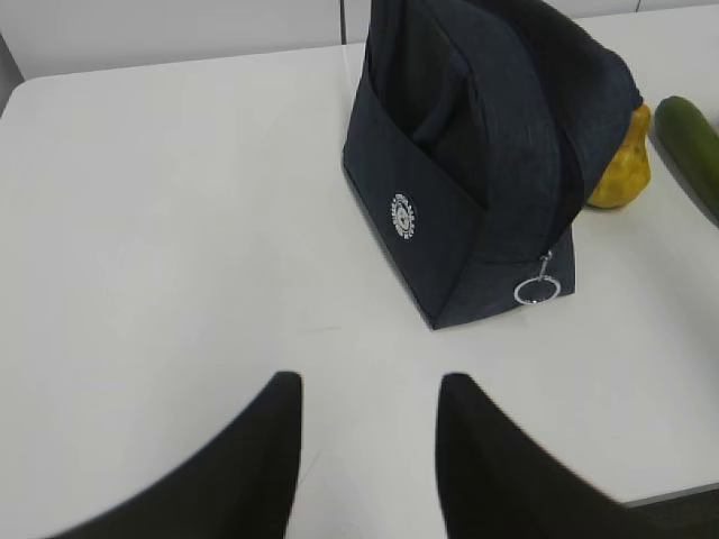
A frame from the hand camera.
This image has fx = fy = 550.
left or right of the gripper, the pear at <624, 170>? right
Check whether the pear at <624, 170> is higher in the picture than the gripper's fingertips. yes
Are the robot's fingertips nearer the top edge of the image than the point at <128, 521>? yes
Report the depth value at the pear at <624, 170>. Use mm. 403 mm
